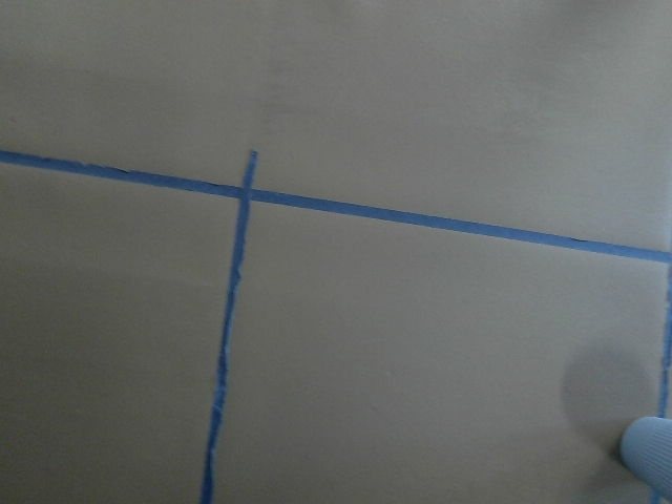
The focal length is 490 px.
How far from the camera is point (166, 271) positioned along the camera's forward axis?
406mm

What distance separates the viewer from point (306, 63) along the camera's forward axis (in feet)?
1.41

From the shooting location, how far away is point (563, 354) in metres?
0.44

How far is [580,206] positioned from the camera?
1.475 feet

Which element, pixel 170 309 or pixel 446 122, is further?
pixel 446 122

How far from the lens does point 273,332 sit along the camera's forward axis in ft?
1.36

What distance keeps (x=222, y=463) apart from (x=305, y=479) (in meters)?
0.07

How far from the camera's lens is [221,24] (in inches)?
16.61

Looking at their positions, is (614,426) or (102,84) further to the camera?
(614,426)

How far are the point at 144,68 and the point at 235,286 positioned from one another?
20.0cm

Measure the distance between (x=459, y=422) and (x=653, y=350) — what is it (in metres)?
0.20

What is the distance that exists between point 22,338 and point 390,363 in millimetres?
302

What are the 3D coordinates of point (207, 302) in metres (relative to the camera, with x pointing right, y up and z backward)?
(-0.108, -0.040, -0.409)

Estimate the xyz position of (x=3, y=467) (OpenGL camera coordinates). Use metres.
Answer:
(-0.265, -0.170, -0.385)

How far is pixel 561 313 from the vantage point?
0.44 metres

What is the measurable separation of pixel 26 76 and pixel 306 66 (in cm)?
23.2

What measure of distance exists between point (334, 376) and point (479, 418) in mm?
134

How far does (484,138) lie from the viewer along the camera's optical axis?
44.3cm

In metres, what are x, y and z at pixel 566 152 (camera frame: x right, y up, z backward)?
(0.212, 0.094, -0.450)

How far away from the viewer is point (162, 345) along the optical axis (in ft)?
1.32
